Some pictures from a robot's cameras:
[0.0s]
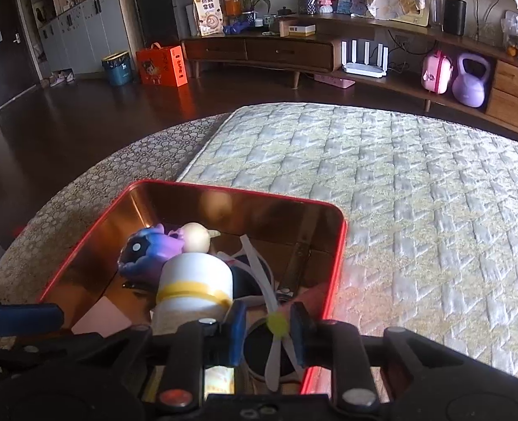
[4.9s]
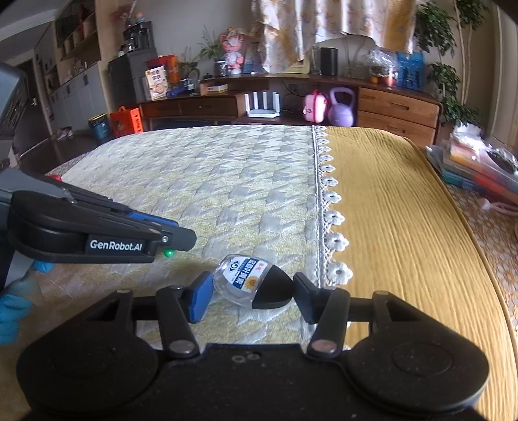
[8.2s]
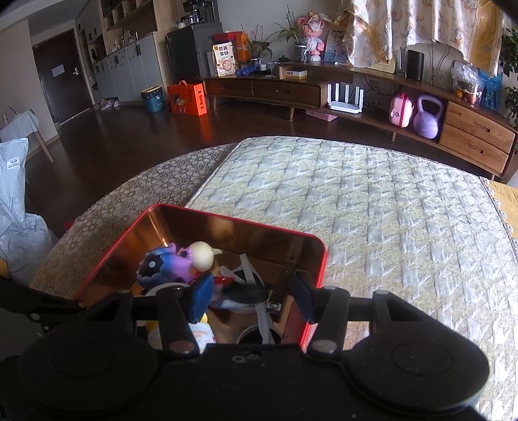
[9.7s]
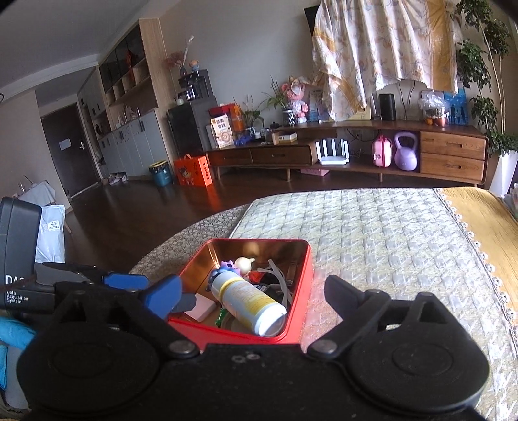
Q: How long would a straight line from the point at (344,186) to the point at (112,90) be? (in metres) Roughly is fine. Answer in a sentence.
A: That's roughly 3.87 m.
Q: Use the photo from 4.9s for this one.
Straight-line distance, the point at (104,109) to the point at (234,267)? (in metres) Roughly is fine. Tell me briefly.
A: About 3.22 m apart.
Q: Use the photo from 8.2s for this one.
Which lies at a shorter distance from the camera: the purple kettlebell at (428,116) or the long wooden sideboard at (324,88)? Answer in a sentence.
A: That would be the purple kettlebell.
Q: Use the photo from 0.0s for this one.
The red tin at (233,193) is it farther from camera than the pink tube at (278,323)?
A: Yes.
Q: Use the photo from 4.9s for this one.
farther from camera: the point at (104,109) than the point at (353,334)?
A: Yes.
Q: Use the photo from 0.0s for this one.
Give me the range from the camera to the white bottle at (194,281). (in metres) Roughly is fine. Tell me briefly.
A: Approximately 0.16 m.
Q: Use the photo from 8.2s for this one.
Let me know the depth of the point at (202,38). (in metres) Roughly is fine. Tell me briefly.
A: About 1.71 m.
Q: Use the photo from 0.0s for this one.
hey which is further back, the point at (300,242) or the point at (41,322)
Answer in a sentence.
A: The point at (300,242) is the more distant one.
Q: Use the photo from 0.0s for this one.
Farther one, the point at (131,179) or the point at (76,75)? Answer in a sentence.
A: That would be the point at (76,75).
